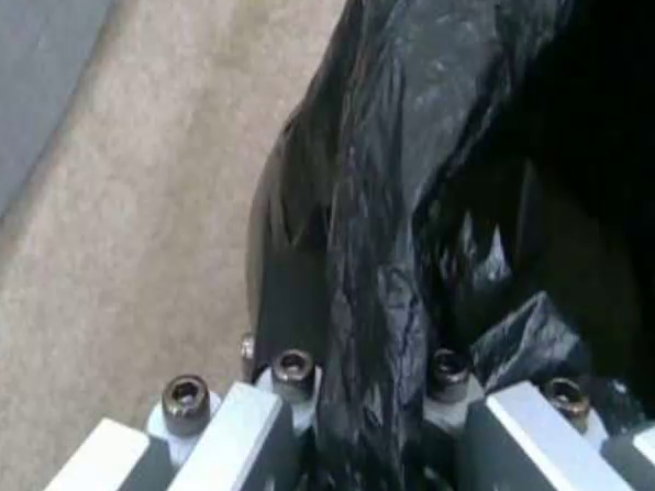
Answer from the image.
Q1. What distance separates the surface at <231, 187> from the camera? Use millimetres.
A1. 490 millimetres.

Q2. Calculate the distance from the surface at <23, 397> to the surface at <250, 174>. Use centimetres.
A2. 23.7 centimetres.

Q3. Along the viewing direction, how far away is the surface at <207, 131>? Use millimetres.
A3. 510 millimetres.

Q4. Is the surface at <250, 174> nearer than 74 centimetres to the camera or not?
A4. Yep.

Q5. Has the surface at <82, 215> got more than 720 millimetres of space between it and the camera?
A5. Nope.

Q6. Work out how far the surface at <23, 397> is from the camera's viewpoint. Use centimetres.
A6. 41.8 centimetres.

